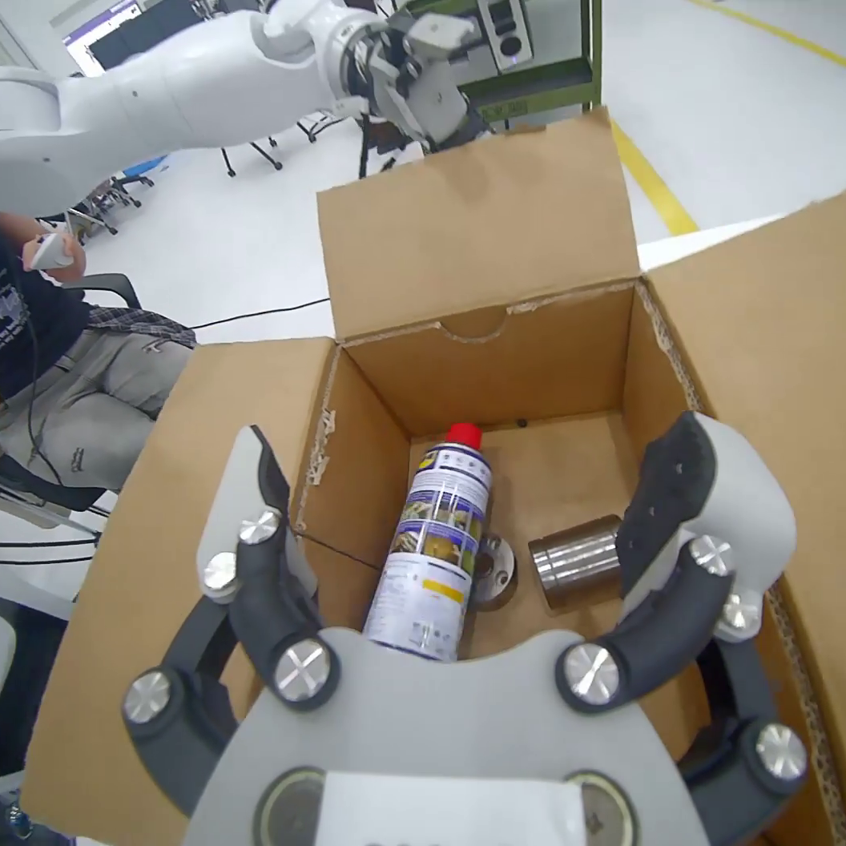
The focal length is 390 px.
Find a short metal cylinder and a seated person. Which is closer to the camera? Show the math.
Short metal cylinder: at (576, 560), depth ≈ 26.7 cm
Seated person: at (38, 336), depth ≈ 67.0 cm
Compare the depths: 26.7 < 67.0
Closer: short metal cylinder
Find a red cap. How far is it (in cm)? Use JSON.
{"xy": [464, 435], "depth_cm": 34.2}
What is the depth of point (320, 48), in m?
0.298
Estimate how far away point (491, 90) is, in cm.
140.0
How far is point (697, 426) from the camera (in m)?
0.088
